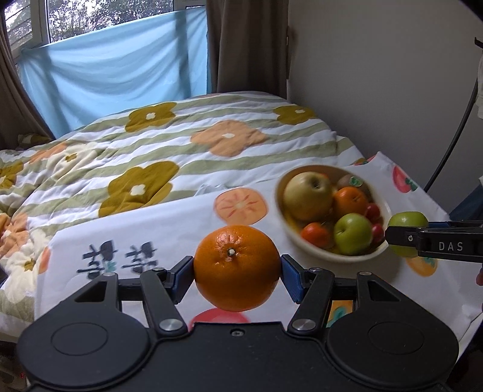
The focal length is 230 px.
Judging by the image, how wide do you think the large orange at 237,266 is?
About 5.3 cm
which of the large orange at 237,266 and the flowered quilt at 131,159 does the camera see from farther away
The flowered quilt
